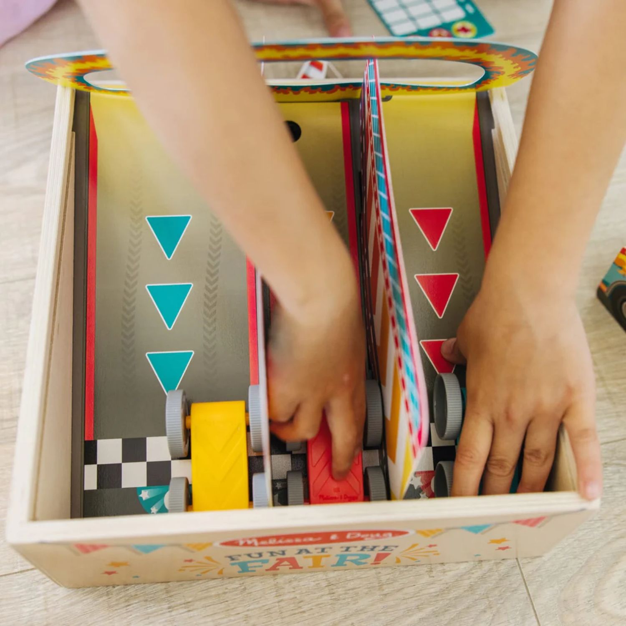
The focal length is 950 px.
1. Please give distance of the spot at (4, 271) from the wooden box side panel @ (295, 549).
28.7 cm
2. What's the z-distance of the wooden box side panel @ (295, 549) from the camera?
47.3 cm
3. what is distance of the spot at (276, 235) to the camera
39.6 cm
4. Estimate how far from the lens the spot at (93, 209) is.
56.9 cm
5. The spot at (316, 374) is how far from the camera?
45.0 cm
